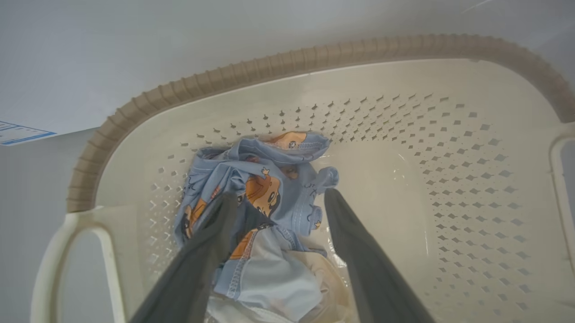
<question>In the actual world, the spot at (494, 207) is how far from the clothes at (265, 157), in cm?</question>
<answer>18.1 centimeters</answer>
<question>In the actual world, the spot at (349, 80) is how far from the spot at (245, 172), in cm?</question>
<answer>10.3 centimeters</answer>
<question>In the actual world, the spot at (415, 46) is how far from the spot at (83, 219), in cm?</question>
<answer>20.5 centimeters</answer>
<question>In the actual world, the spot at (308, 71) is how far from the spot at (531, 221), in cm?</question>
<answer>17.2 centimeters</answer>
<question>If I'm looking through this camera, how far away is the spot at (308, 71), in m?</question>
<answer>0.120 meters</answer>
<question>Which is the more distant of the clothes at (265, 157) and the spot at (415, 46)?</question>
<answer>The clothes at (265, 157)</answer>
